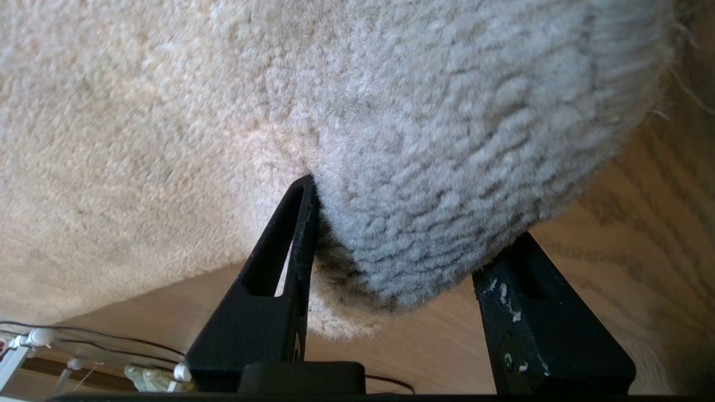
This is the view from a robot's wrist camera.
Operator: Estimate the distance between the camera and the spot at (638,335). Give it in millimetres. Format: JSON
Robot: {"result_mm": 325}
